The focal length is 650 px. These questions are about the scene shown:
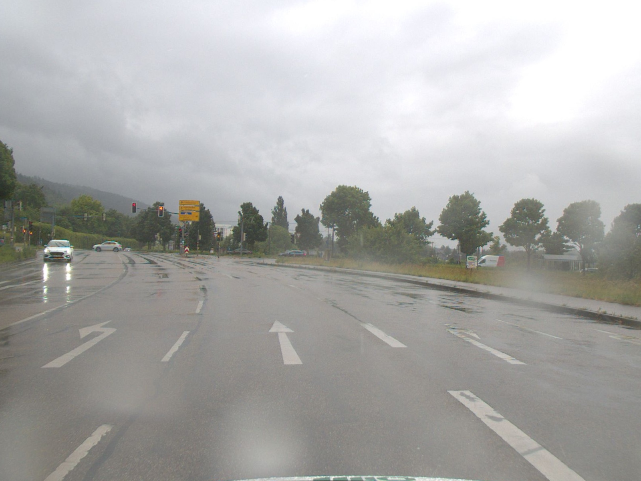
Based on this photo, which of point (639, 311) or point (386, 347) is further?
point (639, 311)

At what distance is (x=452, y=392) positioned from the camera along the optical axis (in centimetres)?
718

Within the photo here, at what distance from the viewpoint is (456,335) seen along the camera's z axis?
12.2 metres

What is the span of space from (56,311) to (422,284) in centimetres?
1783

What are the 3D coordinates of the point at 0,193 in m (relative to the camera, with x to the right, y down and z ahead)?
(-25.90, -3.59, 52.75)

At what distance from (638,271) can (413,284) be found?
39.2 m

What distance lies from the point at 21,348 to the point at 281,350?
4040 millimetres

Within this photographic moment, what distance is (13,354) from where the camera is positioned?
31.5ft

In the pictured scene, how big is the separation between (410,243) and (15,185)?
41426mm

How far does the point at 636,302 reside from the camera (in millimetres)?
18558

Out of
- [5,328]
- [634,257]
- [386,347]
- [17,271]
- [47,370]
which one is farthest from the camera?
[634,257]

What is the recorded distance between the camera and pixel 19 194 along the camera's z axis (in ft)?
172

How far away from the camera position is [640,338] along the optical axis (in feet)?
42.5

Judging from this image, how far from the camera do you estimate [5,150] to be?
1778 inches

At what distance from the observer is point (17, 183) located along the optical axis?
180 feet

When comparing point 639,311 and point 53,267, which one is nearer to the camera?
point 639,311

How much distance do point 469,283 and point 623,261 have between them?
36470 millimetres

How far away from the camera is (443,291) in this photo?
89.0 ft

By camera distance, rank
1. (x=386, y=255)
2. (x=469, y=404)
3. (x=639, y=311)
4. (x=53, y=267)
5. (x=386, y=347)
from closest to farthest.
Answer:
(x=469, y=404)
(x=386, y=347)
(x=639, y=311)
(x=53, y=267)
(x=386, y=255)

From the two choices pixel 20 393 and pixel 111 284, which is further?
pixel 111 284

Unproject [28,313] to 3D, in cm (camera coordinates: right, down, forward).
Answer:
(-670, 160, 1495)

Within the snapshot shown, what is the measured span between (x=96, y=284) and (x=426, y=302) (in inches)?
512

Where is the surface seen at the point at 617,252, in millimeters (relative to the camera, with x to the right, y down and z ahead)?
(29350, 1130, 63309)
